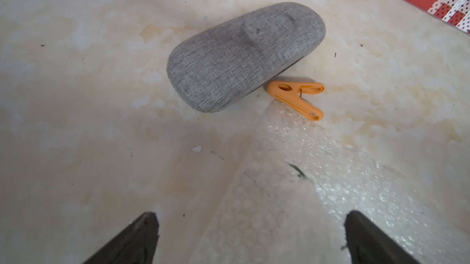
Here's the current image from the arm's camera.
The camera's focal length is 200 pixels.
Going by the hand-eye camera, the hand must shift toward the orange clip up.
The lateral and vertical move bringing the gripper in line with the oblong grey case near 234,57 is 12 millimetres left and 54 millimetres up.
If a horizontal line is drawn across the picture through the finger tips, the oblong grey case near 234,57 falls above it.
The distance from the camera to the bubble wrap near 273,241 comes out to 148 millimetres.
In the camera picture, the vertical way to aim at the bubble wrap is down.
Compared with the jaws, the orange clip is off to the right.
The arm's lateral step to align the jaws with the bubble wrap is 18 millimetres right.
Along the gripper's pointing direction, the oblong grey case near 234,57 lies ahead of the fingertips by 90 millimetres.
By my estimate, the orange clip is 185 millimetres from the camera.
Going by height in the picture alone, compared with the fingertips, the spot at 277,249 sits lower.
